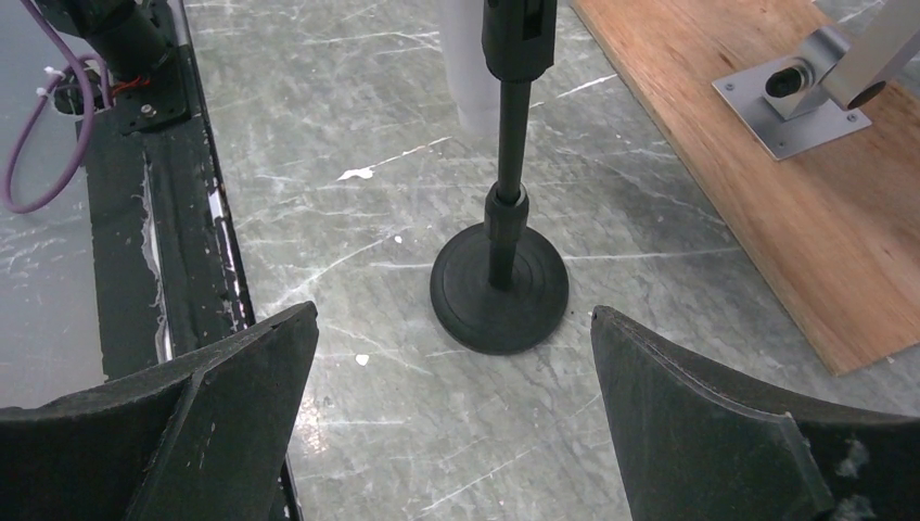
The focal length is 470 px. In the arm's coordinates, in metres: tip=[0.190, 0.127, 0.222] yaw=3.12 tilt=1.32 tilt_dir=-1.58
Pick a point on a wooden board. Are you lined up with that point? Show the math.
Wooden board: at (819, 211)
Where the gripper would land, going straight down: (479, 412)
Gap right in the picture ≈ 0.283 m
Gap up in the picture ≈ 0.153 m
Picture right, in the arm's axes = (cos(yaw), sin(yaw)) = (cos(3.12), sin(3.12)) = (-1.000, 0.022)
Picture up, in the arm's axes = (-sin(yaw), cos(yaw)) = (-0.022, -1.000)
Move = gap right · picture right + gap up · picture up = 0.283 · (-1.000, 0.022) + 0.153 · (-0.022, -1.000) = (-0.286, -0.147) m
New position = tip + move = (0.190, 0.127) + (-0.286, -0.147) = (-0.096, -0.020) m
Distance to move = √((-0.286)² + (-0.147)²) = 0.322 m
Lined up (within 0.02 m)? 0.322 ≥ 0.02, so no
